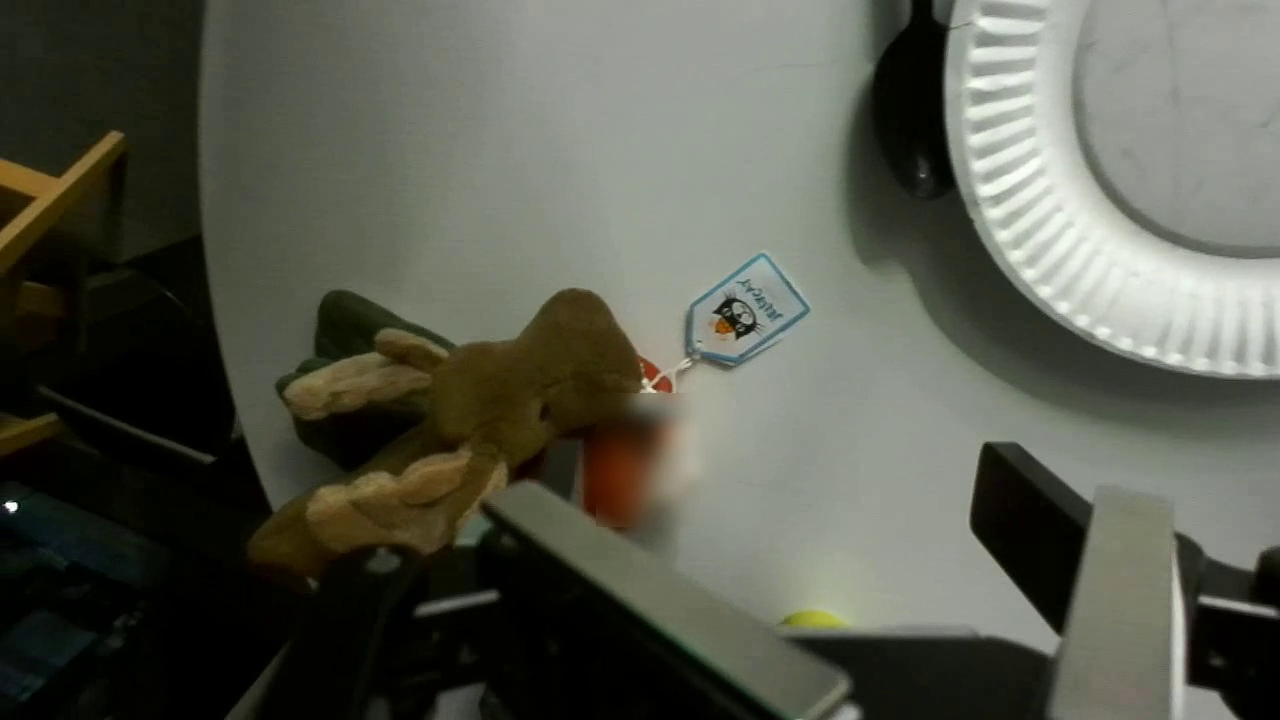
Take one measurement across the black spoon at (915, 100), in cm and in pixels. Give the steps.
Real size ≈ 2.4 cm
Edge pixels: (870, 102), (942, 99)
Apparent size = √((942 − 870)² + (102 − 99)²) = 72 px
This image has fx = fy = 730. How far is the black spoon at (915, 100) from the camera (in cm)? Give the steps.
Depth = focal length × real size ÷ apparent size = 730 × 2.4 ÷ 72 = 24.3 cm
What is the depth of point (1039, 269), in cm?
26.6
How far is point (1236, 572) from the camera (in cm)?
11.8
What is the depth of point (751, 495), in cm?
35.3
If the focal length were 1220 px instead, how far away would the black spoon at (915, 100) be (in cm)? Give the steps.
Depth = focal length × real size ÷ apparent size = 1220 × 2.4 ÷ 72 = 40.7 cm
